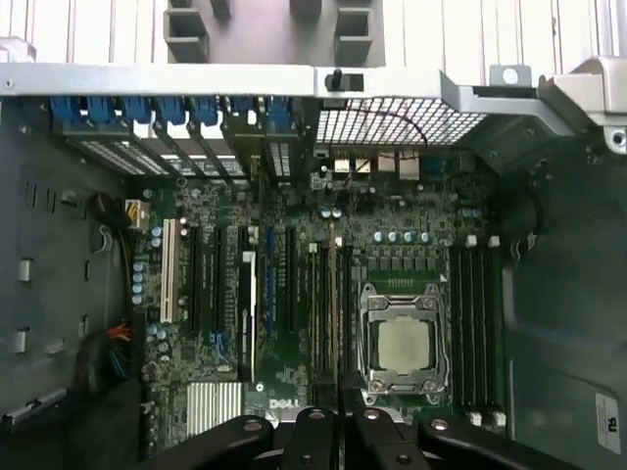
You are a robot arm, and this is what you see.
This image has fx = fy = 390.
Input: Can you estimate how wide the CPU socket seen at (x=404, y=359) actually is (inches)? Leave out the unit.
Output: 2.8
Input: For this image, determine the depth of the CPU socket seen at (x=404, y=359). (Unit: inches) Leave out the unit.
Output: 12.8
